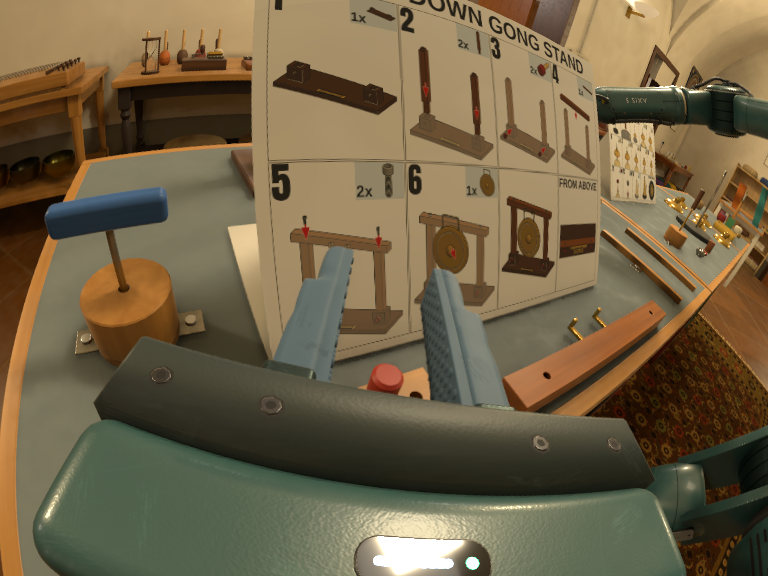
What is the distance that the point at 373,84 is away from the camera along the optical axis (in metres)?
0.232

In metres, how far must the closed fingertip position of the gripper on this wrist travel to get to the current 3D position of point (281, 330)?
0.110

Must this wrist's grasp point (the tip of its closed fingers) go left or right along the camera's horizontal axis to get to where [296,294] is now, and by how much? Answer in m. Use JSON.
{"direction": "left", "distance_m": 0.059}

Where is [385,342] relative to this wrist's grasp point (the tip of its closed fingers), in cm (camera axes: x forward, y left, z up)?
(12.4, 0.1, -4.5)

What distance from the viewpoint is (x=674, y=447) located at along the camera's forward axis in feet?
3.803

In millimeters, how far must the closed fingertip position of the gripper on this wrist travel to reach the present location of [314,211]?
101

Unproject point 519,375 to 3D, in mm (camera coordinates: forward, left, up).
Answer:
(259, -102, -66)

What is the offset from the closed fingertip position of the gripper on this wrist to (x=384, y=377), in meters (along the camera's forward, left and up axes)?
(0.038, 0.002, -0.051)

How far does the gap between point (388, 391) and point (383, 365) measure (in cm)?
1.5

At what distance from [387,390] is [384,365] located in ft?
0.050

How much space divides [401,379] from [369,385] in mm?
18

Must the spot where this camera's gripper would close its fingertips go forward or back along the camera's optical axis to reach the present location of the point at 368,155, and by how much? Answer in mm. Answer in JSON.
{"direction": "forward", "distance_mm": 88}

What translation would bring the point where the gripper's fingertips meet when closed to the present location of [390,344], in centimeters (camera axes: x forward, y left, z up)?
(12.7, -0.3, -4.7)

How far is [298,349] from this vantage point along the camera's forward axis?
0.088m

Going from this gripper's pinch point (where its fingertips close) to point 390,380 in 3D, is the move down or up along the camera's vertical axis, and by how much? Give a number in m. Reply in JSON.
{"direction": "down", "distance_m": 0.053}

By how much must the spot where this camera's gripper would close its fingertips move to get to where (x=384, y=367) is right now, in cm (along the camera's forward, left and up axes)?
(4.3, 0.2, -4.7)

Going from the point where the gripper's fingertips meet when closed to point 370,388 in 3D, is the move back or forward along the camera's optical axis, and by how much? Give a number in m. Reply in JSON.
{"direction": "forward", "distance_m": 0.042}

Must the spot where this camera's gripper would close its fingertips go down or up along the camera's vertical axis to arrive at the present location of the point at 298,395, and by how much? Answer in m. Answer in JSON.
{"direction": "down", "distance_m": 0.022}

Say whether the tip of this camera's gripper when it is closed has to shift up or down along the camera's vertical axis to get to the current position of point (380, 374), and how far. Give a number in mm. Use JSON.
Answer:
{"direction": "down", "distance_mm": 50}

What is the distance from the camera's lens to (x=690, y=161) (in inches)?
195.64
